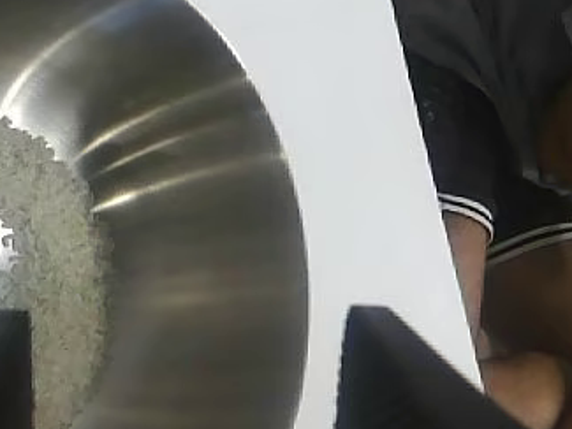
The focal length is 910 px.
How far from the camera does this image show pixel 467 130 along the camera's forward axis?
1.279 meters

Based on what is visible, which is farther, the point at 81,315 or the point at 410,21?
the point at 410,21

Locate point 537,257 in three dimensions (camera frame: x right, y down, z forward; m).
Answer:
(0.367, 0.061, 1.391)

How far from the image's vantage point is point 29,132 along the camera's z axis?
36.8 centimetres

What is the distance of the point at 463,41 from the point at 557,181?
230mm

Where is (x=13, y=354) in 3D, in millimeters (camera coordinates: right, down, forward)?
(-33, 17, 108)

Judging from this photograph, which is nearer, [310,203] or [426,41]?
[310,203]

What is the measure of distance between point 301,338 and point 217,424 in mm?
50

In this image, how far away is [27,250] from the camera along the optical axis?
36.5cm

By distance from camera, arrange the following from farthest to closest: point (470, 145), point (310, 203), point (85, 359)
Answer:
point (470, 145), point (310, 203), point (85, 359)

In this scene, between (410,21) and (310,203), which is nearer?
(310,203)

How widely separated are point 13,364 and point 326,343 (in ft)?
1.494

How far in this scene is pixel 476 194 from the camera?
4.142ft

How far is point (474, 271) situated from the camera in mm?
1246

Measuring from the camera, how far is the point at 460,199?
125.5 cm

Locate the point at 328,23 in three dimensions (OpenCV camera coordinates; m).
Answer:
(0.029, -0.133, 0.632)

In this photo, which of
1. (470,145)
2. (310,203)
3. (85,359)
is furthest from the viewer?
(470,145)

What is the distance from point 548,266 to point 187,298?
107.4 cm

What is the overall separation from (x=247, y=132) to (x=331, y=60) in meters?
0.259

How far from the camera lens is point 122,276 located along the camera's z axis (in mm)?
393

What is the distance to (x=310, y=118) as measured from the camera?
587 millimetres

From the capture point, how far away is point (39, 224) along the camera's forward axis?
0.371 metres

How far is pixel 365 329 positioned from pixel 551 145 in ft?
3.909
